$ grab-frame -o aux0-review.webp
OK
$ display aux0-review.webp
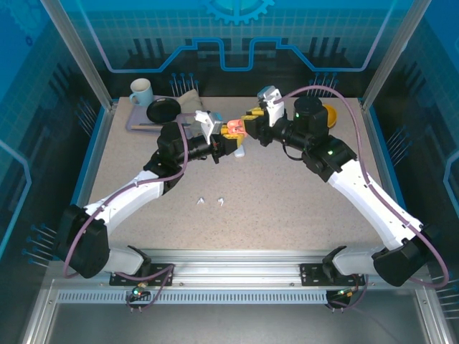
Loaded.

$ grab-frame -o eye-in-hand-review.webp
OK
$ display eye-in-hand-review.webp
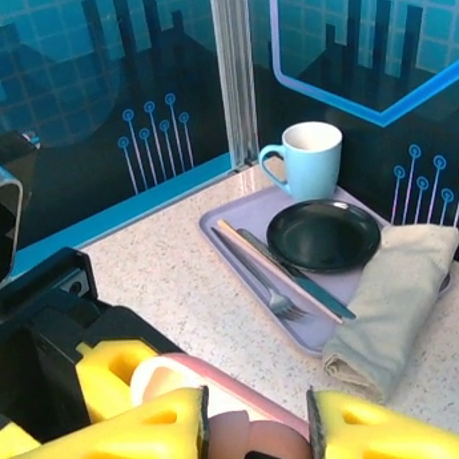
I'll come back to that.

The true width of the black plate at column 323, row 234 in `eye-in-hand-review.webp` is 150 millimetres.
